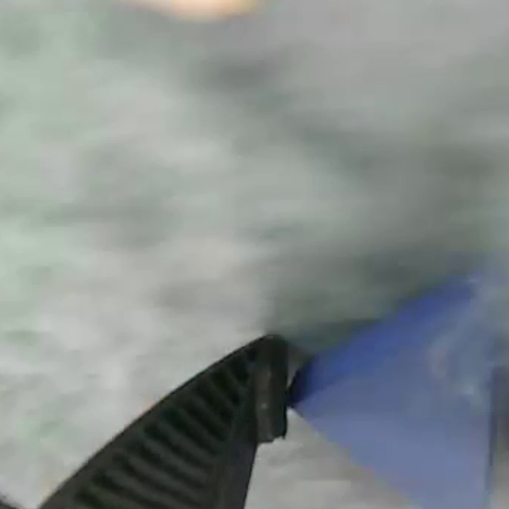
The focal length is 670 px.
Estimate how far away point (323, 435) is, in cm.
11.8
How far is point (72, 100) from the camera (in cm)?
9.1
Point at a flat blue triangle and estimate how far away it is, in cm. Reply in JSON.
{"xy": [424, 415], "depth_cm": 11.3}
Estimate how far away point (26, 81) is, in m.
0.091
